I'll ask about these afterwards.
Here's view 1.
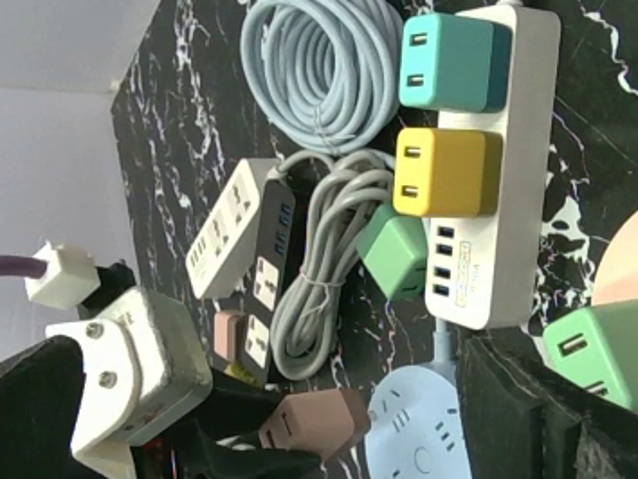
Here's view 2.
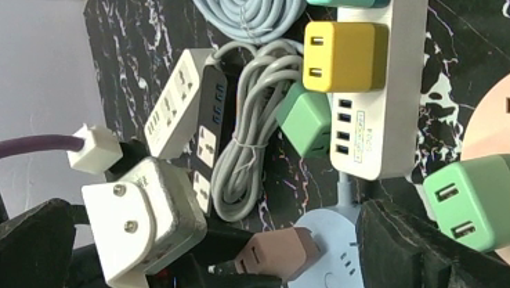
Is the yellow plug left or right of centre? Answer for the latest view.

Right

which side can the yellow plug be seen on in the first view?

Right

